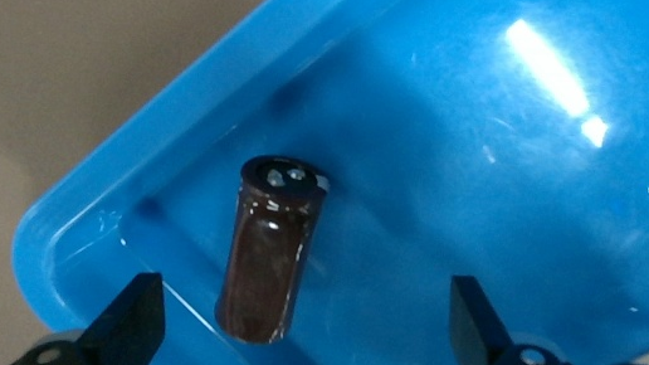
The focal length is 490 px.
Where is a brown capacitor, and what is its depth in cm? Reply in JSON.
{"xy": [281, 194], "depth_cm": 15.3}
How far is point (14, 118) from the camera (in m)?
0.181
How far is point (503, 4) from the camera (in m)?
0.153
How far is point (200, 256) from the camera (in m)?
0.192
